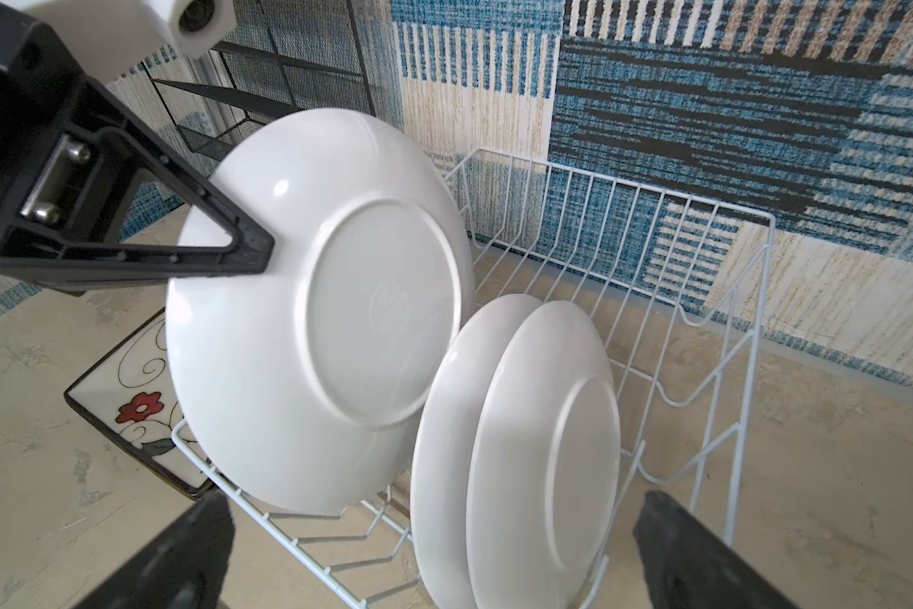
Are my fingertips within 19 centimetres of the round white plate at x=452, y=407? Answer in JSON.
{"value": true}

